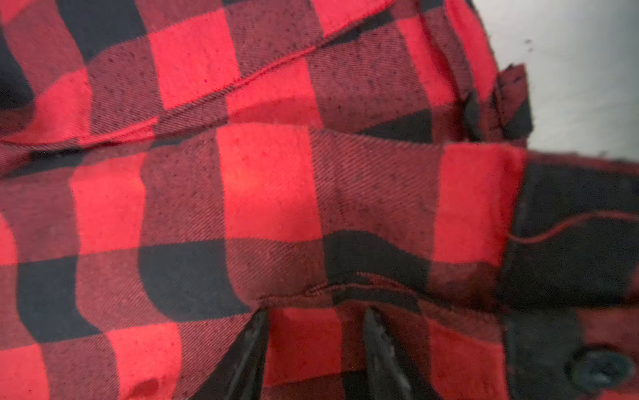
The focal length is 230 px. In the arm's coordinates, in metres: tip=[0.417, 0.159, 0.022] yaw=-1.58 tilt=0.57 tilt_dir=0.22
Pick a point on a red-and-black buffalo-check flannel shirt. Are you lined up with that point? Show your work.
Red-and-black buffalo-check flannel shirt: at (234, 165)
Where the gripper would land: (313, 326)
Offset right in the image ~ -0.030 m
Offset up in the image ~ 0.063 m
Image right, in the arm's axes = (cos(yaw), sin(yaw)) = (cos(-1.58), sin(-1.58)) = (-0.009, -1.000)
Image up, in the arm's axes = (-sin(yaw), cos(yaw)) = (1.000, -0.009)
Move = offset right * image right + offset up * image up = -0.030 * (-0.009, -1.000) + 0.063 * (1.000, -0.009) = (0.063, 0.029) m
New position = tip + move = (0.417, 0.159) + (0.063, 0.029) = (0.480, 0.188) m
Length of the move = sqrt(0.063**2 + 0.029**2) = 0.069 m
Lined up (within 0.02 m)? 0.069 >= 0.02, so no
